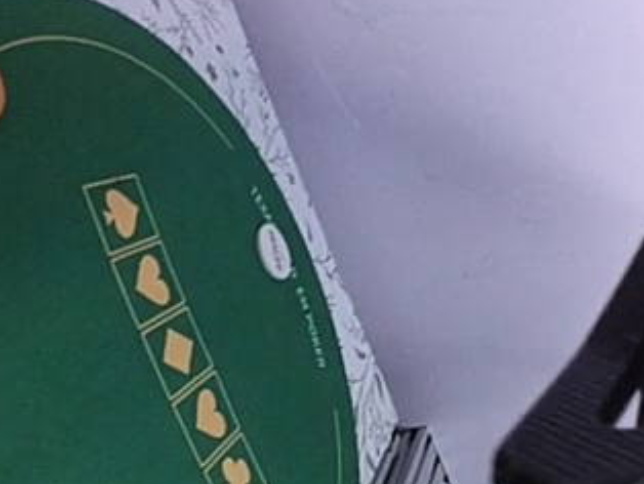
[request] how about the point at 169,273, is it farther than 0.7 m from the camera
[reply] No.
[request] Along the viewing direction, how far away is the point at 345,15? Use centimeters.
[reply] It's about 69.4 cm away.
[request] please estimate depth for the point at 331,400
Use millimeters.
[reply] It's about 583 mm away.
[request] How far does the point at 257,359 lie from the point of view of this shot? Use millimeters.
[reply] About 498 mm.
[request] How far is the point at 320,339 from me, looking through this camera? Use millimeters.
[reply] Close to 605 mm.
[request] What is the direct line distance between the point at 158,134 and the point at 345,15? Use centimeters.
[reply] Close to 30.2 cm.
